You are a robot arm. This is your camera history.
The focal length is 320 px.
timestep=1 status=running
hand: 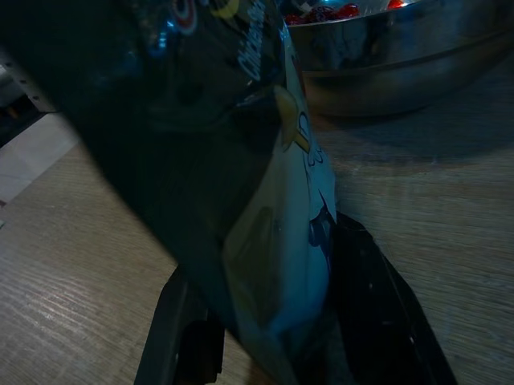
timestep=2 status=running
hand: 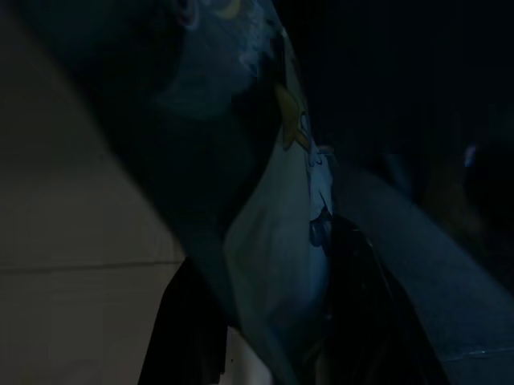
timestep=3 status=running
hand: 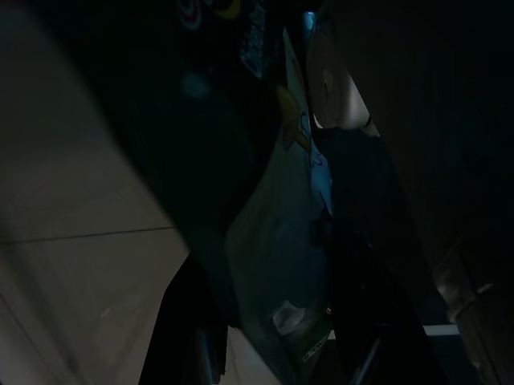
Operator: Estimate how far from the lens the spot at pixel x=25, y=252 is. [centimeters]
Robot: 81.8cm
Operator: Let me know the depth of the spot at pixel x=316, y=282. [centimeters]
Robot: 7.8cm
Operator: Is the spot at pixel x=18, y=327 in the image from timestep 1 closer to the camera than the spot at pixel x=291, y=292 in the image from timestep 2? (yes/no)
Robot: no
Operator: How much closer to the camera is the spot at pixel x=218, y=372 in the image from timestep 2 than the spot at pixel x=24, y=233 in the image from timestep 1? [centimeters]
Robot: 12.5cm
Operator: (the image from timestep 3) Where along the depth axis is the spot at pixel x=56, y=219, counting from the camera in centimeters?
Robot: 80.3cm
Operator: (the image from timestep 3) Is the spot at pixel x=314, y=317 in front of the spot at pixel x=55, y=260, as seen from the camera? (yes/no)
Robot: yes
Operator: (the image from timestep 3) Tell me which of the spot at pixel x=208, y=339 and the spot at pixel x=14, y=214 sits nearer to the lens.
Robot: the spot at pixel x=208, y=339
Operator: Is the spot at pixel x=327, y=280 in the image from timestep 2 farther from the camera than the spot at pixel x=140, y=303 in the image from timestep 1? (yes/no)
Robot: no
